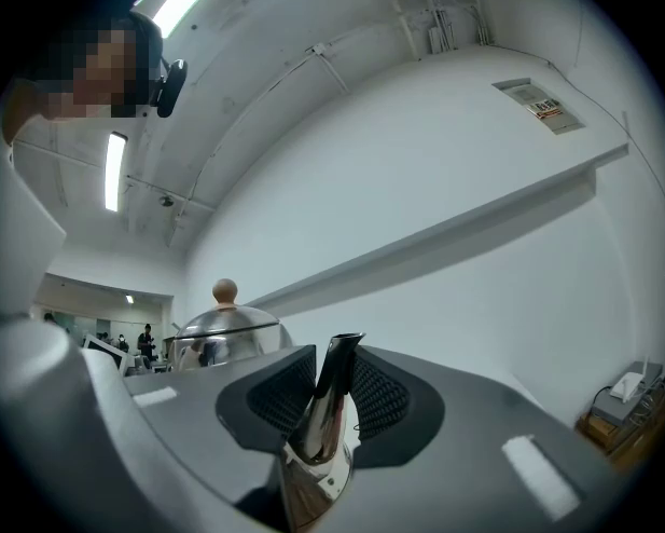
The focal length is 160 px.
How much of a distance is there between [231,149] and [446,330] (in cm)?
206.8

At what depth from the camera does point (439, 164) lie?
0.53m

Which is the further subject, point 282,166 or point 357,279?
point 282,166

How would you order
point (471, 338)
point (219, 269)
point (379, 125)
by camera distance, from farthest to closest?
point (219, 269), point (379, 125), point (471, 338)

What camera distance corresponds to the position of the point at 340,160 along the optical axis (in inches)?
31.70

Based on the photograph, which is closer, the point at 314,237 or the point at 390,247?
the point at 390,247

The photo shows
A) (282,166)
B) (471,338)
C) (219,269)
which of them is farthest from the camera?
(219,269)

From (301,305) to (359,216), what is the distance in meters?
0.60

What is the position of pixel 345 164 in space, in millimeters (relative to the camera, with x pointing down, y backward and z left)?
(-541, -780, -66)

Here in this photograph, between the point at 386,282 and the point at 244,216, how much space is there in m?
1.22

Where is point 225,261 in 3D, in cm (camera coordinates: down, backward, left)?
(-4.3, -129.4, 94.0)

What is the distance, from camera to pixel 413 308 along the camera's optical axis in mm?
640

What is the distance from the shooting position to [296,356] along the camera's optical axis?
88 millimetres

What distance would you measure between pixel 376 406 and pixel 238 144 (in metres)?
1.86

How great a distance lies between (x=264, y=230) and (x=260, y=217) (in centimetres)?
13.9

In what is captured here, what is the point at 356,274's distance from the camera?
0.80 metres

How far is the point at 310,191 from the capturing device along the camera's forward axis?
0.87 metres

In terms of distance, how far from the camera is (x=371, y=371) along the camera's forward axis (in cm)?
7.8

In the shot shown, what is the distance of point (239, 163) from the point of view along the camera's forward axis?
4.454 ft

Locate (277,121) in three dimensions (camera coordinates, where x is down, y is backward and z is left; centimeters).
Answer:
(-126.2, -110.6, 48.6)

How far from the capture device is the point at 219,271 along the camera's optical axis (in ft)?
4.42

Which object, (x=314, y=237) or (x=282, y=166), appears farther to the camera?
(x=282, y=166)

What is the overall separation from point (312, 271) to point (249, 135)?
55.63 inches
